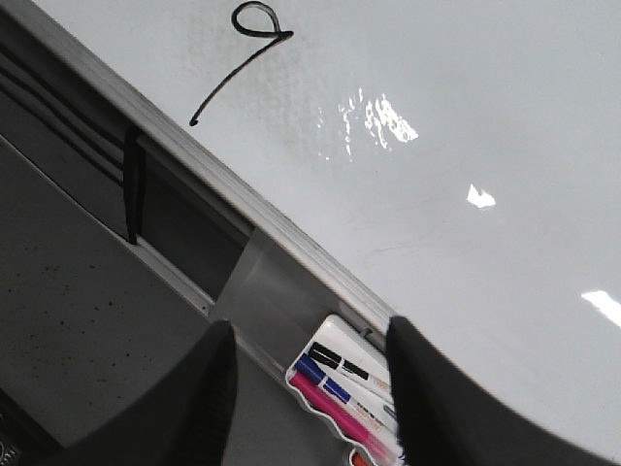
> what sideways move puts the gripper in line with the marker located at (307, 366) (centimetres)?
Should be 0.4 cm left.
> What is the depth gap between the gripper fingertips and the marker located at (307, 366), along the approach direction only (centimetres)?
28.2 cm or so.
